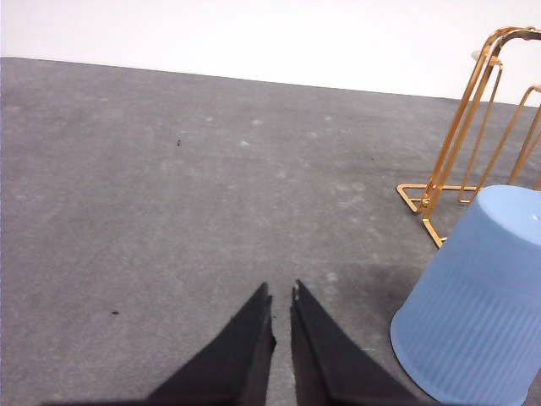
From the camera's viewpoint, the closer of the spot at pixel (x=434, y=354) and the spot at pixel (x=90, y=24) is the spot at pixel (x=434, y=354).
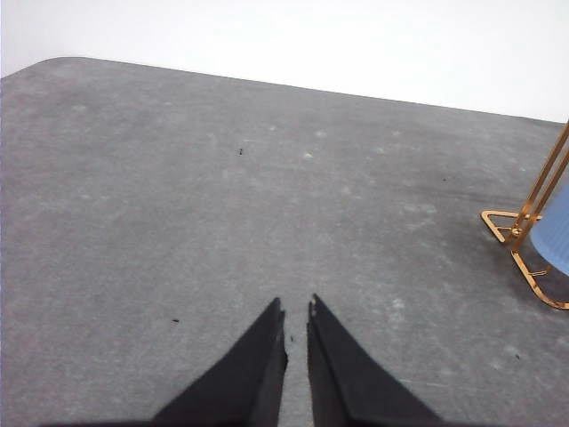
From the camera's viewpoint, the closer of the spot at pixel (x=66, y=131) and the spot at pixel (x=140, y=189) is the spot at pixel (x=140, y=189).
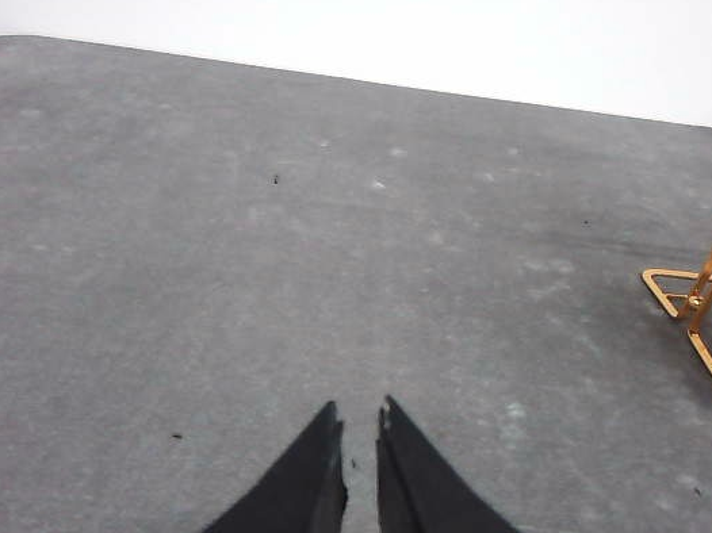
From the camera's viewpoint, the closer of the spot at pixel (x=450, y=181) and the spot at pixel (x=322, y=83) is the spot at pixel (x=450, y=181).
